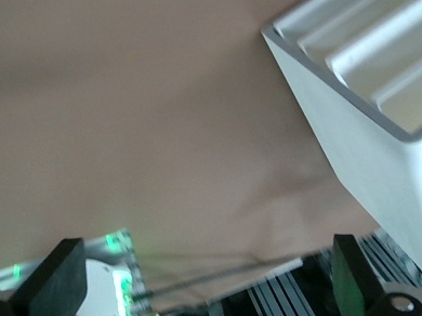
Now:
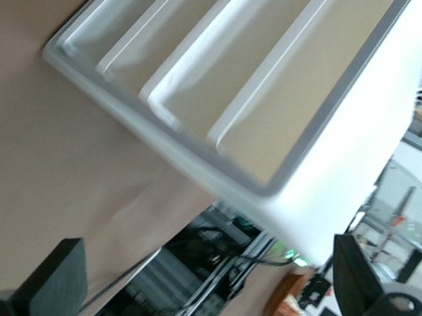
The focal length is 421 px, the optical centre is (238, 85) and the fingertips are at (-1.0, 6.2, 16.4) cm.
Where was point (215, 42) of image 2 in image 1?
[393, 37]
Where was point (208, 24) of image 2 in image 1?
[390, 20]
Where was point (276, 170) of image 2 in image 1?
[421, 125]
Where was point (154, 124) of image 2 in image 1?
[328, 86]
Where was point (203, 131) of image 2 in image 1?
[368, 92]
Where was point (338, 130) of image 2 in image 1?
out of view
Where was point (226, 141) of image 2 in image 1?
[385, 106]
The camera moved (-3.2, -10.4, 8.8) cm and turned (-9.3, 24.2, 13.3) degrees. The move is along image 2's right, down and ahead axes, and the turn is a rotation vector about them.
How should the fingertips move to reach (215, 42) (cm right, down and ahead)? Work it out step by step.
Same point in image 1: (393, 37)
Lens distortion: small
Corrected for the turn = (393, 37) rotated by (9.3, -24.2, -13.3) degrees = (189, -44)
Disparity in y = -44 - 42 = -86 px
Pixels from centre = -44 - 85 = -129 px
Depth = (focal length · move down - pixels from centre · move ahead) / disparity = (421 · (-10.4) - (-129) · 8.8) / (-86) = (-4378.4 - (-1135.2)) / (-86) = -3243.2 / (-86) = 37.7 cm
Right of the camera = (x - centre x) · depth / focal length = (215 - 238) · 37.7 / 421 = -2.1 cm
Down from the camera = (y - centre y) · depth / focal length = (42 - 85) · 37.7 / 421 = -3.9 cm
Offset = (right, down, depth) - fingertips = (-2.1, -3.9, 37.7) - (-1.0, 6.2, 16.4) = (-1.1, -10.1, 21.3) cm
Is that point where the fingertips would close? no
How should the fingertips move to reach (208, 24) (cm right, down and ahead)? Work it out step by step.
Same point in image 1: (390, 20)
Lens distortion: small
Corrected for the turn = (390, 20) rotated by (9.3, -24.2, -13.3) degrees = (183, -60)
Disparity in y = -60 - 24 = -84 px
Pixels from centre = -60 - 85 = -145 px
Depth = (focal length · move down - pixels from centre · move ahead) / disparity = (421 · (-10.4) - (-145) · 8.8) / (-84) = (-4378.4 - (-1276)) / (-84) = -3102.4 / (-84) = 36.9 cm
Right of the camera = (x - centre x) · depth / focal length = (208 - 238) · 36.9 / 421 = -2.6 cm
Down from the camera = (y - centre y) · depth / focal length = (24 - 85) · 36.9 / 421 = -5.3 cm
Offset = (right, down, depth) - fingertips = (-2.6, -5.3, 36.9) - (-1.0, 6.2, 16.4) = (-1.6, -11.5, 20.5) cm
Is that point where the fingertips would close? no
